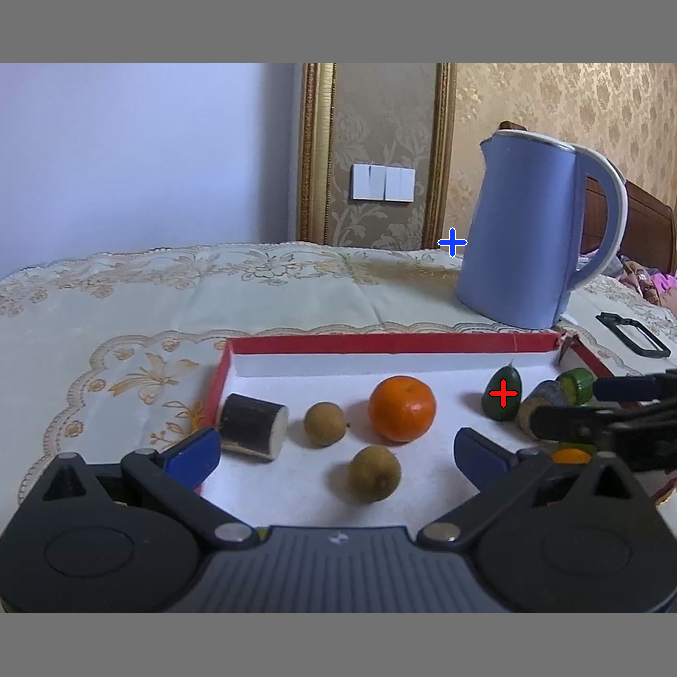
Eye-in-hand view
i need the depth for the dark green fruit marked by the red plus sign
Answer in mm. Around 236 mm
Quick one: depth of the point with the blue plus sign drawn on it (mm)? Around 1031 mm
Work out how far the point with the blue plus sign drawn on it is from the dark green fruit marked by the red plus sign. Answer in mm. Around 894 mm
